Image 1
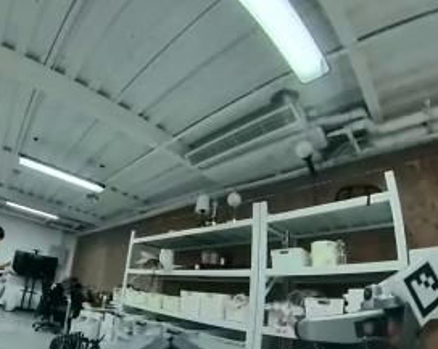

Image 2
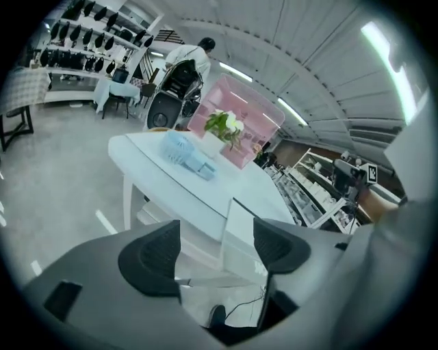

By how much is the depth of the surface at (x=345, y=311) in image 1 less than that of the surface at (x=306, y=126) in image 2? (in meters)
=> 1.81 m
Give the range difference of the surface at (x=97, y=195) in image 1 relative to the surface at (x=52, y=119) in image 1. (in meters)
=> 1.01 m
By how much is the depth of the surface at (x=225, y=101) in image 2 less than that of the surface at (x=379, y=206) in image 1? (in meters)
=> 1.14 m
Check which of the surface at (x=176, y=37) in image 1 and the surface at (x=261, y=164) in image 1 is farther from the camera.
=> the surface at (x=261, y=164) in image 1
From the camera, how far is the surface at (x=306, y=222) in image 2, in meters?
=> 1.43 m
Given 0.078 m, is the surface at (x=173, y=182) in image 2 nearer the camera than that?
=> no
